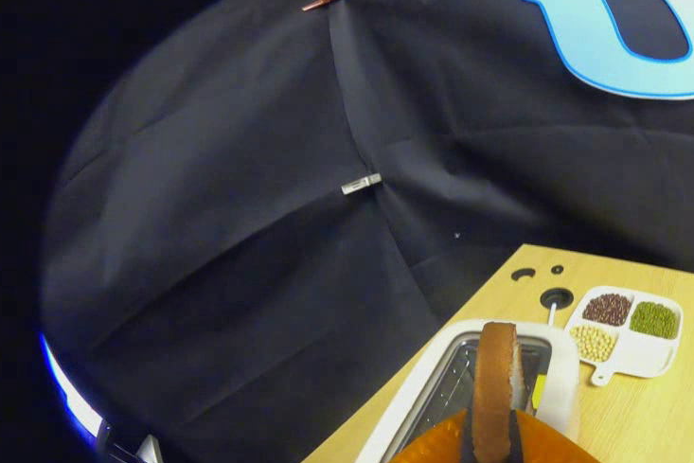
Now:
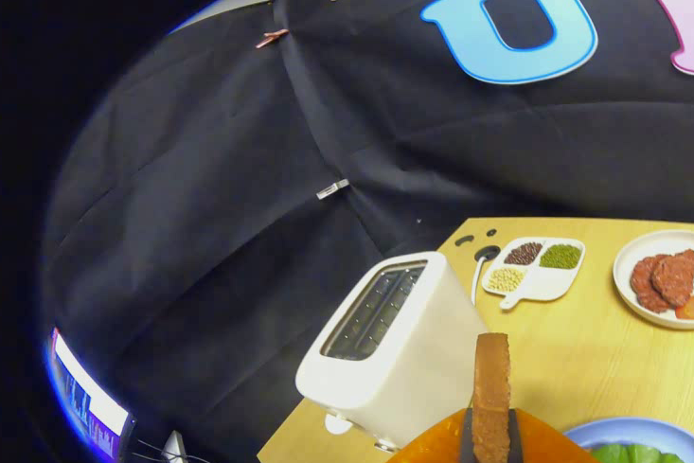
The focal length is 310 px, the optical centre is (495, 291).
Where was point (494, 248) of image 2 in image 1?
[564, 292]
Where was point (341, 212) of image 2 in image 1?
[366, 213]
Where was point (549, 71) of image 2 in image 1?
[676, 91]
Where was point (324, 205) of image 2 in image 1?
[347, 202]
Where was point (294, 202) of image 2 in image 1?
[313, 194]
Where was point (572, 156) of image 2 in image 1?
[672, 195]
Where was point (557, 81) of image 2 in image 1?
[681, 105]
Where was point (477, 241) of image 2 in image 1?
[541, 279]
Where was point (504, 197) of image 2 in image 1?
[568, 225]
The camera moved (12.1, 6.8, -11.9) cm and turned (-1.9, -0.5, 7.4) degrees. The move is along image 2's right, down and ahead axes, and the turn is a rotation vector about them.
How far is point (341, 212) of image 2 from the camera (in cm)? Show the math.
Same point in image 1: (366, 213)
Lens distortion: too large to triangulate
Depth by eye ≈ 83.2 cm
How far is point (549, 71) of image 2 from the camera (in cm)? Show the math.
Same point in image 1: (676, 91)
Lens distortion: too large to triangulate
Depth by eye ≈ 41.5 cm
